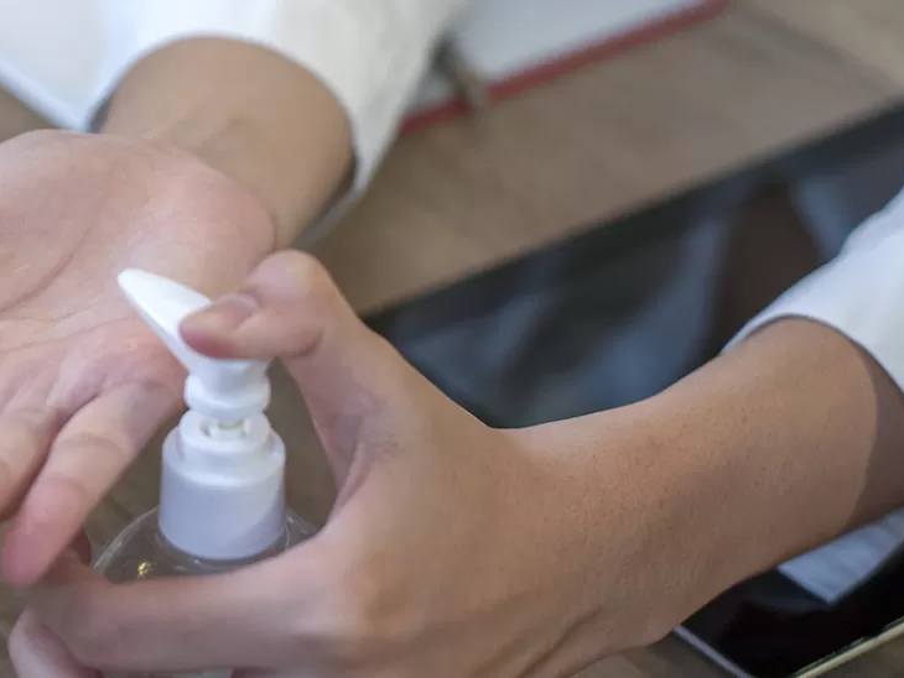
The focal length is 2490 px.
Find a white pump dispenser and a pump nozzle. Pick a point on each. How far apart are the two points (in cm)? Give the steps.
White pump dispenser: at (216, 438), depth ≈ 57.8 cm
Pump nozzle: at (203, 369), depth ≈ 56.7 cm
Gap in the image plane ≈ 1.6 cm
Depth gap = 57.8 - 56.7 = 1.1 cm
Distance = √(gap in the image plane² + depth gap²) = √(1.6² + 1.1²) = 1.9 cm
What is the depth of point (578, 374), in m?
0.816
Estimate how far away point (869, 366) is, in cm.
77.0
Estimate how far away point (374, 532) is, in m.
0.601
